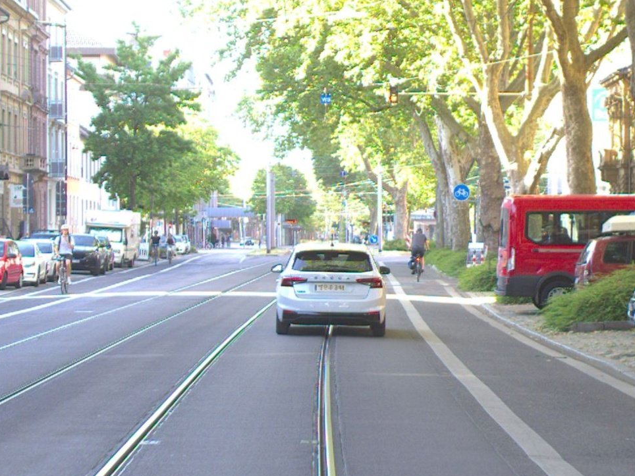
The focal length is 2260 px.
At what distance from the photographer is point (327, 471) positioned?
1490 cm

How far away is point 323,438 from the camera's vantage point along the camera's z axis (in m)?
17.2

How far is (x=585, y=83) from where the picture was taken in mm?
53326

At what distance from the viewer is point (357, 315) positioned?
1339 inches

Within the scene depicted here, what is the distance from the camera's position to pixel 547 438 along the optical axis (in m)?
17.9

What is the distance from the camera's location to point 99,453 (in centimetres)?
1588

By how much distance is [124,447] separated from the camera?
54.2 ft

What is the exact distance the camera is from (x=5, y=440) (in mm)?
16961

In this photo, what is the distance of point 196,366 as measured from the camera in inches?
1025
